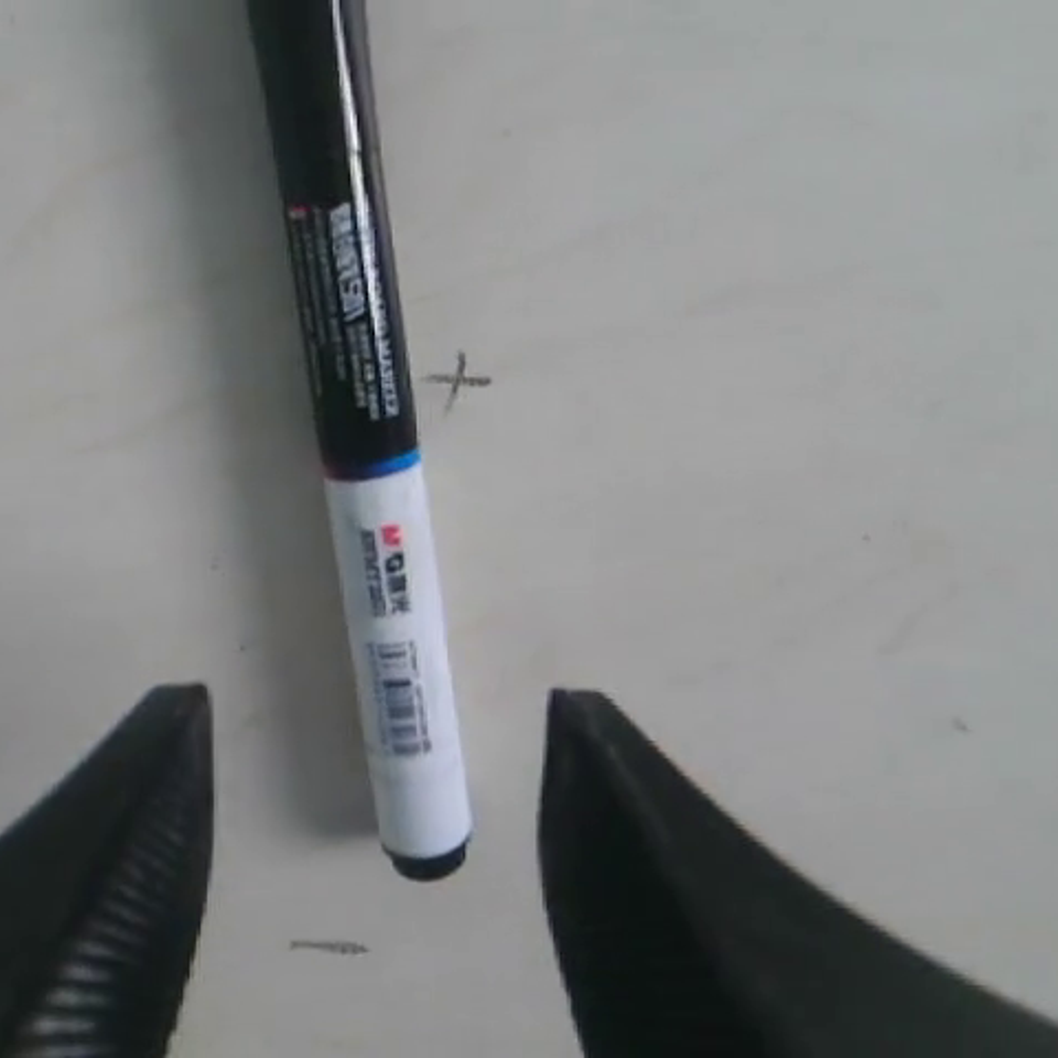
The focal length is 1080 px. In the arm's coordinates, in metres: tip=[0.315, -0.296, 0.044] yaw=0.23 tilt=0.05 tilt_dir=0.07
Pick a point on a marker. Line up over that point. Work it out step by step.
Marker: pixel (373, 508)
Spot straight below the gripper: (375, 597)
Gap right in the image ≈ 0.000 m
Gap up in the image ≈ 0.013 m
Image right, in the arm's axes = (cos(yaw), sin(yaw)) = (cos(0.23), sin(0.23)) = (0.974, 0.228)
Image up, in the arm's axes = (-sin(yaw), cos(yaw)) = (-0.228, 0.974)
Move = gap right × image right + gap up × image up = 0.000 × (0.974, 0.228) + 0.013 × (-0.228, 0.974) = (-0.003, 0.013) m
Target = tip + move = (0.315, -0.296) + (-0.003, 0.013) = (0.312, -0.283) m
Distance to move = √((-0.003)² + 0.013²) = 0.013 m
Lined up before moving (within 0.02 m)? 0.013 < 0.02, so yes
